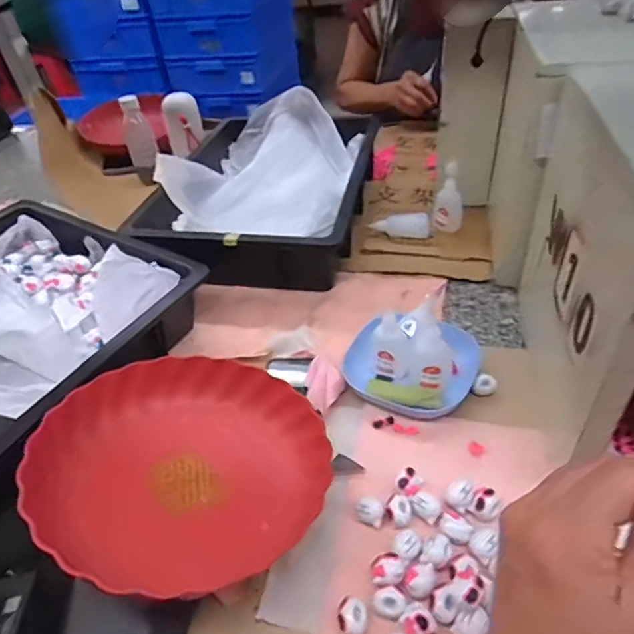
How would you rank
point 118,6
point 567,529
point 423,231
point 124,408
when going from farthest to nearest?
point 118,6
point 423,231
point 124,408
point 567,529

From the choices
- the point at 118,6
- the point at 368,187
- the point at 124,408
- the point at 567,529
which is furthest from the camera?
the point at 118,6

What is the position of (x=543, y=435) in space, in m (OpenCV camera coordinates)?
(0.218, 0.114, 0.490)

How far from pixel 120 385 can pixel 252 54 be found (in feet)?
6.278

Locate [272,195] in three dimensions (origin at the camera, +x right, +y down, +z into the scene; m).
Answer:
(-0.077, -0.209, 0.872)

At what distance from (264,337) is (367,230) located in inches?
10.02

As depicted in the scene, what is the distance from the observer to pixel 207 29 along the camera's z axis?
81.76 inches

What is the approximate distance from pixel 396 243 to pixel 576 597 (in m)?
0.608

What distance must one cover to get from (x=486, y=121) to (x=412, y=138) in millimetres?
326

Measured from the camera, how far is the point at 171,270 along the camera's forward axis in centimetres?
61.1

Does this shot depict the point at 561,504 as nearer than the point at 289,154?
Yes

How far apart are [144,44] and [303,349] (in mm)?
2097

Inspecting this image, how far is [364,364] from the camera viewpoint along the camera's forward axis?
55.9cm

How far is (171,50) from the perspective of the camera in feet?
7.052

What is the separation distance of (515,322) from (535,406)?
0.139 meters

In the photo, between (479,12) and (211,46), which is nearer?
(479,12)

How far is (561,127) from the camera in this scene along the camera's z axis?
50.5 cm

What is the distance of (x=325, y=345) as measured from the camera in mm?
608

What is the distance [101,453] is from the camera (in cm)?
45.9

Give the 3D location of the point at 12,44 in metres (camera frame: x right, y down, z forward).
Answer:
(-0.522, -0.469, 0.865)

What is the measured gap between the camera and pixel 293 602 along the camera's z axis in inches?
15.76

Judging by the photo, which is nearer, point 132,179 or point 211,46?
point 132,179

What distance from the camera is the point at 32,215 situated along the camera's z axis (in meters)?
0.699
